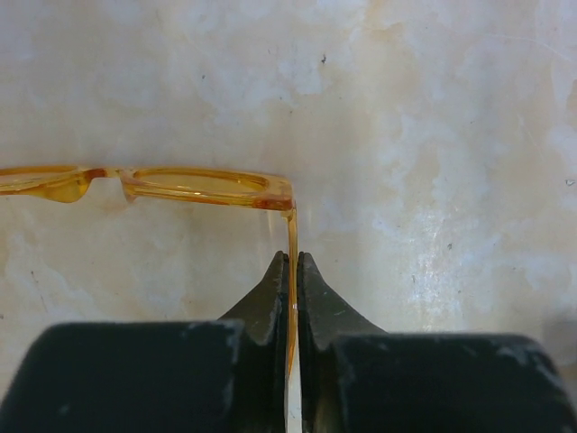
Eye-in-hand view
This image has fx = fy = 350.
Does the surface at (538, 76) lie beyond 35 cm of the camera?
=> no
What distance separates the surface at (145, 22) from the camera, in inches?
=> 5.9 in
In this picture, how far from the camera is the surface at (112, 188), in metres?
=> 0.156 m
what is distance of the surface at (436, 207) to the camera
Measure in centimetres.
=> 16.3 cm
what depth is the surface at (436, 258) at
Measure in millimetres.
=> 165 mm
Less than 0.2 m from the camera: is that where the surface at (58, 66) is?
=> yes
